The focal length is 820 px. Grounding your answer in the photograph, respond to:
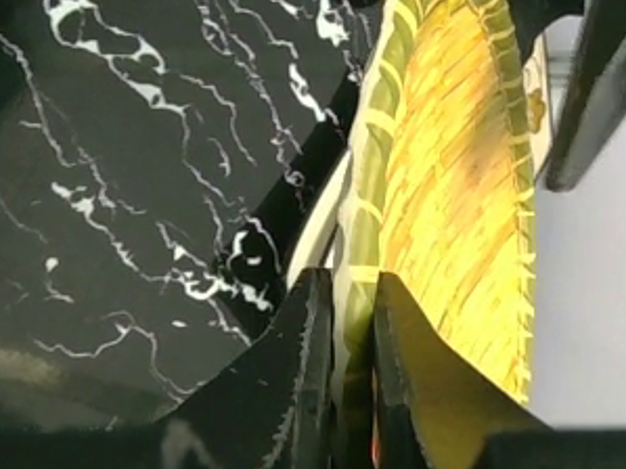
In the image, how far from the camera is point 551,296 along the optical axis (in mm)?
820

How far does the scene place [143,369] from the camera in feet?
1.422

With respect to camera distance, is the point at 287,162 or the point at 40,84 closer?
the point at 40,84

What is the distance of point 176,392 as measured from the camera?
45.8cm

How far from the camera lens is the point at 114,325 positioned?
0.412m

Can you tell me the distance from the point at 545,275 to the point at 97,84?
0.578 m

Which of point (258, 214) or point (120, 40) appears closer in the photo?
point (120, 40)

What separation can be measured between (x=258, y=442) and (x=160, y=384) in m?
0.383

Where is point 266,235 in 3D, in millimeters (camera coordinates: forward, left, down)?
(509, 28, 0)

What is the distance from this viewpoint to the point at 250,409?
86 millimetres

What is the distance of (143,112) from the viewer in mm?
408

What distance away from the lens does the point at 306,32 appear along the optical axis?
51.6 cm

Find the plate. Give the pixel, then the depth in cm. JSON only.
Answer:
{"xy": [457, 153], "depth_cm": 22.4}

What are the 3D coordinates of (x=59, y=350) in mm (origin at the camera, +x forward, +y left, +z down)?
(385, 115, 53)

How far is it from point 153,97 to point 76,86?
0.049 m

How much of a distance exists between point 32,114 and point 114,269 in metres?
0.089

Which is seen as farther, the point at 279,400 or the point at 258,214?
the point at 258,214

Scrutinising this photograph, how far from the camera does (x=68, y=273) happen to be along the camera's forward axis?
1.258ft
